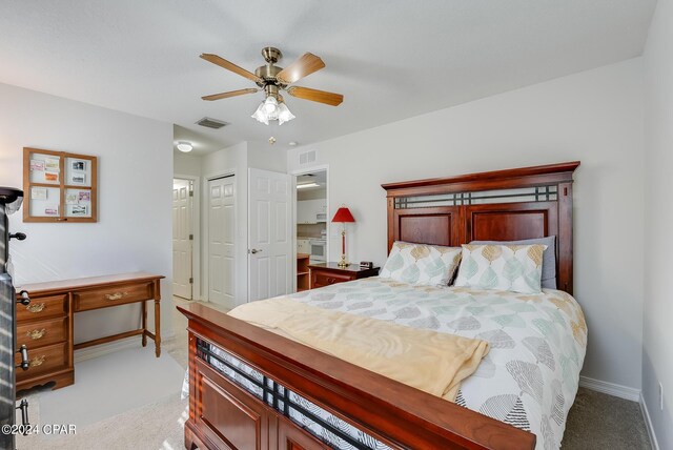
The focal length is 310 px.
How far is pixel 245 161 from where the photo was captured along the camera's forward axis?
14.5 feet

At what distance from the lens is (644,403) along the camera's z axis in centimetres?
215

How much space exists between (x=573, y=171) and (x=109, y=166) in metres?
4.37

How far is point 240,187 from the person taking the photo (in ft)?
14.7

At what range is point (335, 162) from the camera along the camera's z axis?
4277 mm

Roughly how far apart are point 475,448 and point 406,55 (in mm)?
2353

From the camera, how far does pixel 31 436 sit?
1.91 meters

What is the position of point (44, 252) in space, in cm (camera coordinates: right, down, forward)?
(-268, 26, 282)

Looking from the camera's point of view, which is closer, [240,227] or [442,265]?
[442,265]

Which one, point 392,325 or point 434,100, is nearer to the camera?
point 392,325

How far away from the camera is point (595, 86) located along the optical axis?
246 cm

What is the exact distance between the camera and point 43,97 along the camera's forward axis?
112 inches

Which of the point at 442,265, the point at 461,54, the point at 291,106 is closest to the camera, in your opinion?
the point at 461,54

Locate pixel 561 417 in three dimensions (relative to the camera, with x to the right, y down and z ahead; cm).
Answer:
(82, 71, 112)

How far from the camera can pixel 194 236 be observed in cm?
531

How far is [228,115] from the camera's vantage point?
11.2ft

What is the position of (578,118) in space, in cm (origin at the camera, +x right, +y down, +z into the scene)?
(200, -88, 254)

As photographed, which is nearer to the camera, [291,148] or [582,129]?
[582,129]

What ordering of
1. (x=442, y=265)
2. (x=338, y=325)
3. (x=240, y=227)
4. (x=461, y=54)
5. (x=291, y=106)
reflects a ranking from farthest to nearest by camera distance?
(x=240, y=227)
(x=291, y=106)
(x=442, y=265)
(x=461, y=54)
(x=338, y=325)

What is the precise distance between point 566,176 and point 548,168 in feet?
0.48

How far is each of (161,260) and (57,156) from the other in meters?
1.39

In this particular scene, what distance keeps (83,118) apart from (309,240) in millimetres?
5363

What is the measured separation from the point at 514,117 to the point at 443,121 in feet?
2.24
